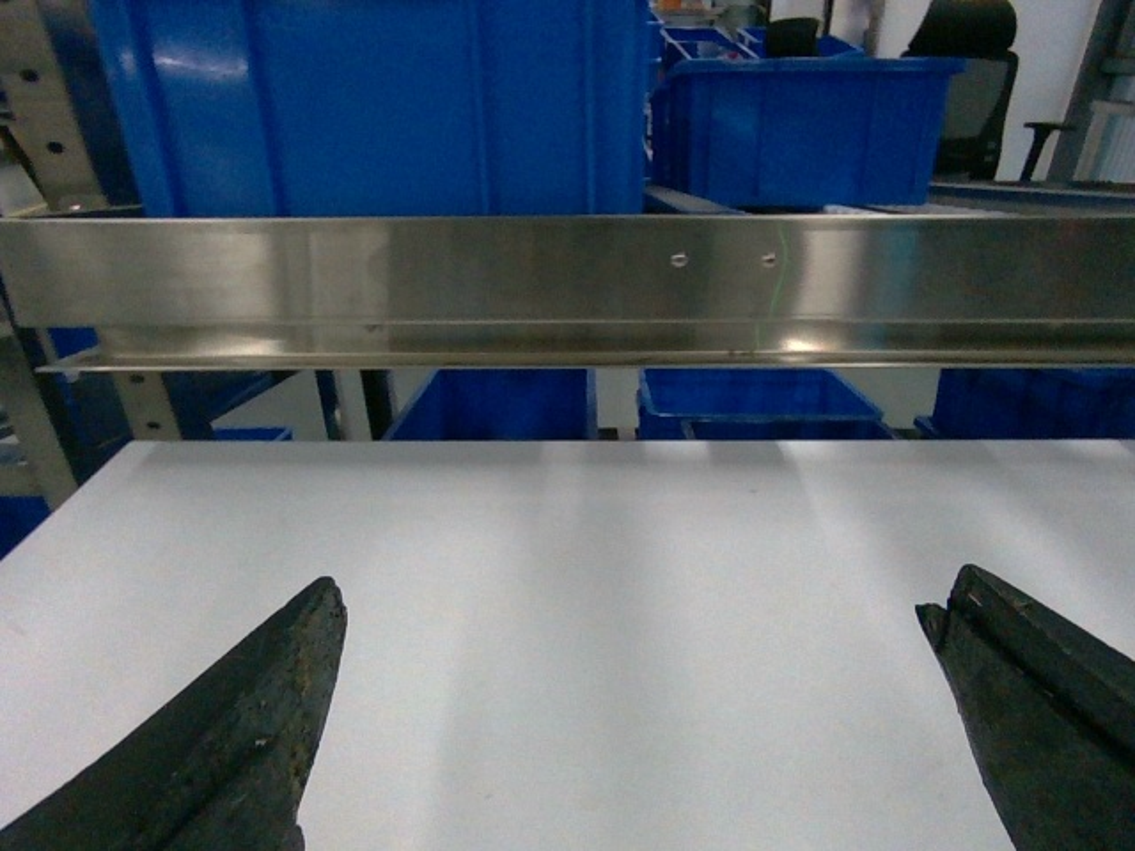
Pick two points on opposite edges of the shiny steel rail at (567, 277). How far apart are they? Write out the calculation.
Real size ≈ 9.7 cm
Endpoints: (567, 219), (568, 363)
Size in pixels = √((568 - 567)² + (363 - 219)²) = 144 px
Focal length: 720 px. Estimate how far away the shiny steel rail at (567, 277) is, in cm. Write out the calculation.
Depth = focal length · real size / size in pixels = 720 · 9.7 / 144 = 48.5 cm
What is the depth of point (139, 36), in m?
0.414
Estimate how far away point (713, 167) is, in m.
0.924
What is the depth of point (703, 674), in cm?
36.6
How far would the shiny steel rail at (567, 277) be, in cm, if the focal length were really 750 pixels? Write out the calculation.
Depth = focal length · real size / size in pixels = 750 · 9.7 / 144 = 50.5 cm
